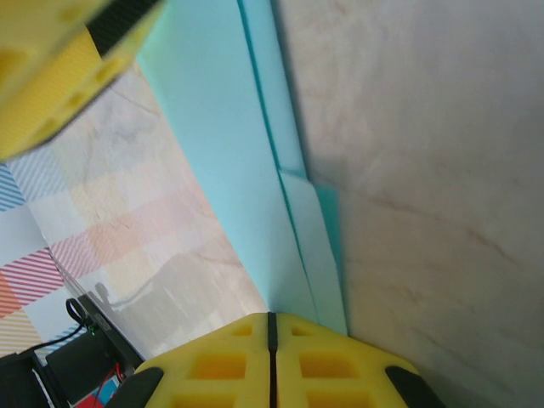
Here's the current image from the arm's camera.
[request] what is distance of the point at <52, 66> to the camera
(in centimetres)
[reply] 7.1 cm
[request] For the log: distance between the point at <171, 73> and the point at <193, 310>, in centimetres?
[reply] 10.5 cm
[request] how far away is the point at <30, 311> from the camera in this shot
(in centimetres)
[reply] 60.3 cm
